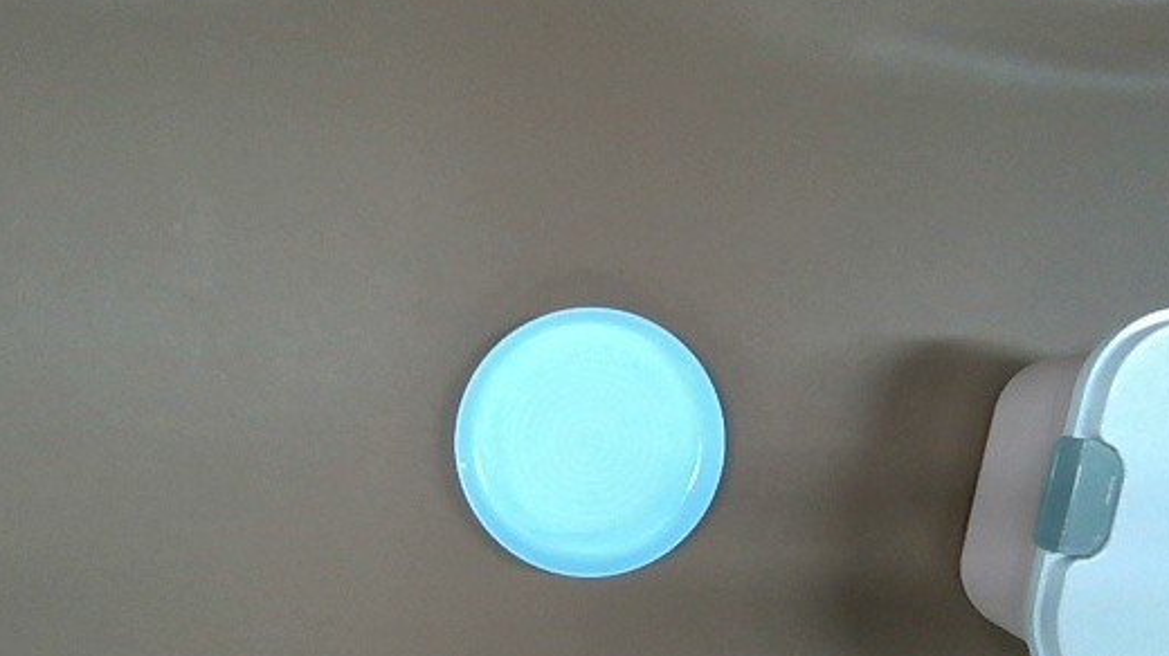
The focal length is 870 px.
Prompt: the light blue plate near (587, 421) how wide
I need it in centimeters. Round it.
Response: Best guess: 19 centimeters.

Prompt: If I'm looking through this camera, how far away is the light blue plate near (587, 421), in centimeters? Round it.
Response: Approximately 61 centimeters.

